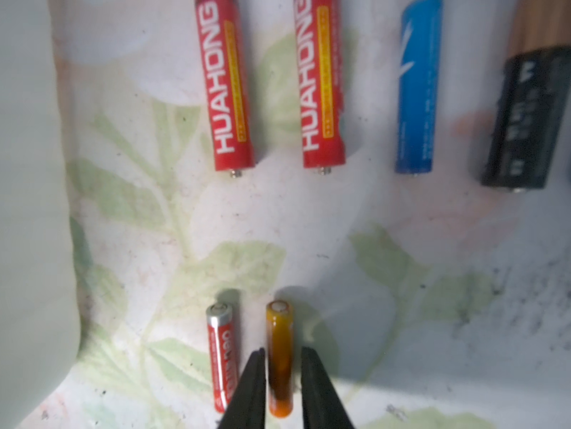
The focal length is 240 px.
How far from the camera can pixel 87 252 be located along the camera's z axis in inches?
3.93

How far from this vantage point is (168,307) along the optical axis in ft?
0.329

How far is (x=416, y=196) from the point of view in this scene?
0.270ft

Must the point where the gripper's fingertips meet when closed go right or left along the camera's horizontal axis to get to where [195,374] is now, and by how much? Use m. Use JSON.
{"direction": "left", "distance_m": 0.037}

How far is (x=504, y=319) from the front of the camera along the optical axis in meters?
0.086

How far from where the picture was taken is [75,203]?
96mm

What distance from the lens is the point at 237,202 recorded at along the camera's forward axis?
8.9cm

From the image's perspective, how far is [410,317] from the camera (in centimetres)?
9.0

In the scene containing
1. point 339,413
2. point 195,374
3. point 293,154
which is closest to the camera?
point 339,413

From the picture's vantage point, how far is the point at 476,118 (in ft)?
0.251

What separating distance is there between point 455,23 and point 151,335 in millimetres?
153

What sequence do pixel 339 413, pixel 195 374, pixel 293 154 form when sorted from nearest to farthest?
pixel 339 413 → pixel 293 154 → pixel 195 374

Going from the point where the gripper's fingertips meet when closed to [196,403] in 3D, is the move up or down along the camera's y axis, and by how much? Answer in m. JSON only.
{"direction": "down", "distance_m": 0.029}

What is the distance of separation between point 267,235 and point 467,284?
71 mm

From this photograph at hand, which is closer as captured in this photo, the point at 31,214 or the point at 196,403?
the point at 31,214

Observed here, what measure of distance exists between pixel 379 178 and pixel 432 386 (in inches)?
3.07

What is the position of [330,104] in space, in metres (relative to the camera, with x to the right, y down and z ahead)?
(0.012, -0.029, 0.069)

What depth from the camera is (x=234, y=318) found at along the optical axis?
3.85 inches

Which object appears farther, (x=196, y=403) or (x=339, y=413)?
(x=196, y=403)

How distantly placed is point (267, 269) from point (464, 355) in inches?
3.07

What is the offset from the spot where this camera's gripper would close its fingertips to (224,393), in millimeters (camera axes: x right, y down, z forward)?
(-21, 15, 1)

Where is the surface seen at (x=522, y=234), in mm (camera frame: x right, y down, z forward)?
(76, 6, 81)

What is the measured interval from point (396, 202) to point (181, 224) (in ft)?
0.260

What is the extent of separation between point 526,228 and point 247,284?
96 millimetres

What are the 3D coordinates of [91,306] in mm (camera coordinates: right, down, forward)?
(-89, 39, 105)

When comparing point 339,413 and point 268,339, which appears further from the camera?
point 268,339

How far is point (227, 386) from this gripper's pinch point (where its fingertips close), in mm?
23
